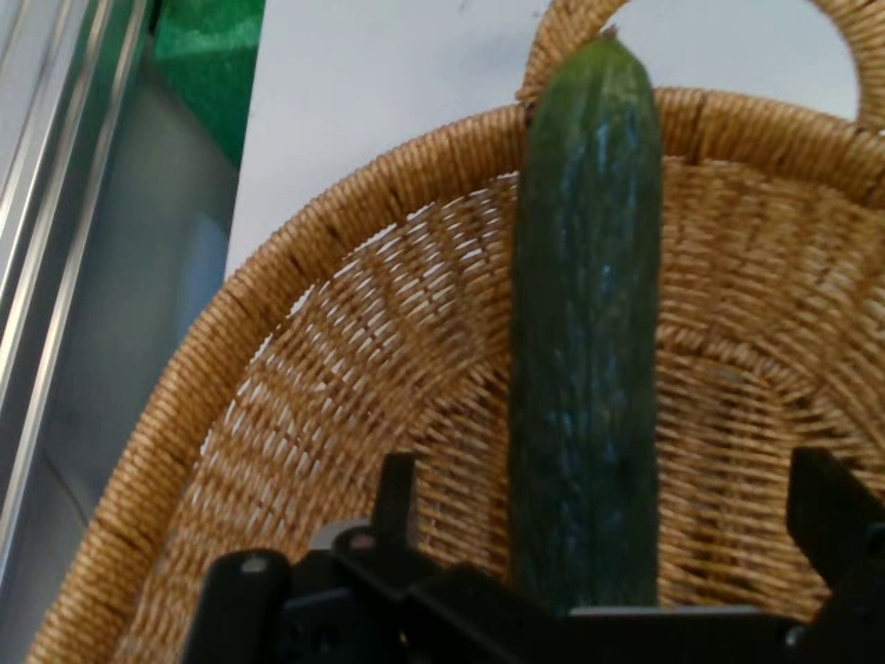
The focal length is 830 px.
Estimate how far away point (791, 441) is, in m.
0.261
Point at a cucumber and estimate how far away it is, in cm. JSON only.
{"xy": [588, 347], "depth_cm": 21.0}
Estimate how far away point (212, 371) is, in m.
0.243
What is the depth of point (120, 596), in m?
0.228
